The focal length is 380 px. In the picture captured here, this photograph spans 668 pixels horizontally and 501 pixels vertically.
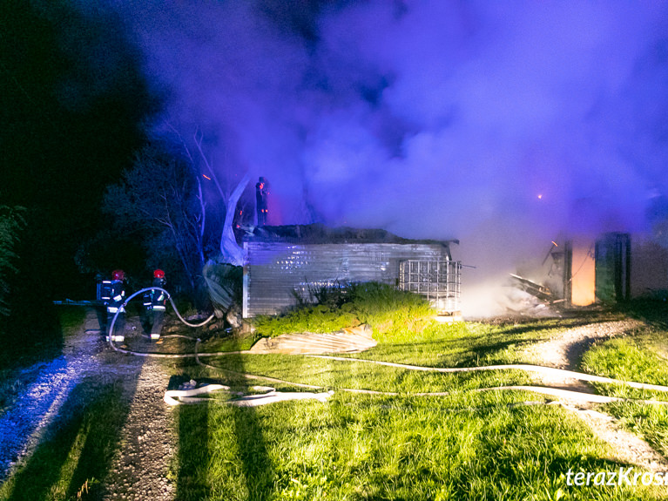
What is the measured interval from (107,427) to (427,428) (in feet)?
10.4

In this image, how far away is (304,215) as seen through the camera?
19.6 meters

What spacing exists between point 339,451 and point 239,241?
8.58 meters

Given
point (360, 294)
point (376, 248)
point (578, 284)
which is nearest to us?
point (360, 294)

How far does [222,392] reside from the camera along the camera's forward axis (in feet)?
15.4

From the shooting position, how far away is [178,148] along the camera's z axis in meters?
18.7

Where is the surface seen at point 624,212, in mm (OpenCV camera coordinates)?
(8636, -1139, 10925)

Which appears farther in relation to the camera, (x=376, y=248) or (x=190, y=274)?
(x=190, y=274)

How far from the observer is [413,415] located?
365cm

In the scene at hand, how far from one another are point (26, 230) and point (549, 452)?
26.1 metres

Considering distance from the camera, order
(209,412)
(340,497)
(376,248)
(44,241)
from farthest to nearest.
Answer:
(44,241)
(376,248)
(209,412)
(340,497)

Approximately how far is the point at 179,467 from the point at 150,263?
18.5m

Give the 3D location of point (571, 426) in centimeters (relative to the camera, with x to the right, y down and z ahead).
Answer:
(206, 153, 320)

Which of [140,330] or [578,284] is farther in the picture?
[578,284]

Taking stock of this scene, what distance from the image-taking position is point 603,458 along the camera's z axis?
273 cm

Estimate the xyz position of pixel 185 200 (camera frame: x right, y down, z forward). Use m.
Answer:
(-7.47, -2.51, 19.40)

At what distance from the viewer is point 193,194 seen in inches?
771

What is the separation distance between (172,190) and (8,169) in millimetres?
8509

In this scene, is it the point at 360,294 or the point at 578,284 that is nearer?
the point at 360,294

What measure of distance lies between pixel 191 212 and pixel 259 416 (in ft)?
56.6

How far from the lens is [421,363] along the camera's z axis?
5680 mm

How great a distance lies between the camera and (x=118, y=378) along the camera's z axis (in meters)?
5.65

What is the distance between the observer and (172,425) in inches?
153
